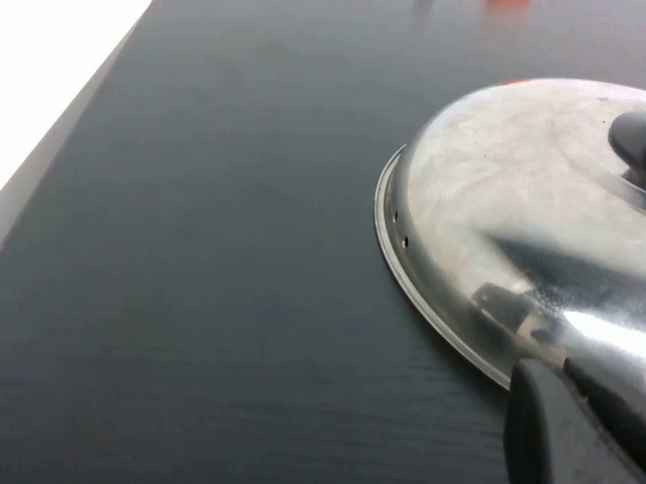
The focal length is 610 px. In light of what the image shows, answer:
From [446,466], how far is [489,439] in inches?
0.70

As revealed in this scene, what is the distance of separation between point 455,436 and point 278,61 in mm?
271

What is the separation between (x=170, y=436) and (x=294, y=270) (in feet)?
0.28

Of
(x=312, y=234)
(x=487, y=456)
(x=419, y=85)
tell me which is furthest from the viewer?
(x=419, y=85)

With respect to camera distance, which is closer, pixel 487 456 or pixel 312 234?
pixel 487 456

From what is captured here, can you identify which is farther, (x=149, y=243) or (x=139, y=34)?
(x=139, y=34)

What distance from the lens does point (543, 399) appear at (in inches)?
3.67

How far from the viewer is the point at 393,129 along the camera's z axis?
33.6 centimetres

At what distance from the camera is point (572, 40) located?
0.46 metres

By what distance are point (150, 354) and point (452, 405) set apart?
0.10 meters

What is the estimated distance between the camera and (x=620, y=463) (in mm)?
76

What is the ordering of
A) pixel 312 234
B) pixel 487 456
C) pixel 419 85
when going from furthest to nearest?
pixel 419 85, pixel 312 234, pixel 487 456

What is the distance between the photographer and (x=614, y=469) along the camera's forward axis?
7.4cm

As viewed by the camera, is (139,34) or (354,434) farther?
(139,34)

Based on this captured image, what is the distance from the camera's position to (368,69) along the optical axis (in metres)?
0.39

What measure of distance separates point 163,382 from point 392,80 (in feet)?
0.85

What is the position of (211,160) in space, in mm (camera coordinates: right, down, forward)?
(-52, -43, 293)

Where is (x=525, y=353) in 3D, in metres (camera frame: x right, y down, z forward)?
(0.065, 0.033, 0.194)

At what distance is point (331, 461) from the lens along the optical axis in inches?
7.04

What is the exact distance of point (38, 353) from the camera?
0.648 ft

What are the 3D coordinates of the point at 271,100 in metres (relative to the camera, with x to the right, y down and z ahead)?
(-0.027, -0.085, 0.346)

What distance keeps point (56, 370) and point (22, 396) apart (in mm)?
12

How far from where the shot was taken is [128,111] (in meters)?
0.32
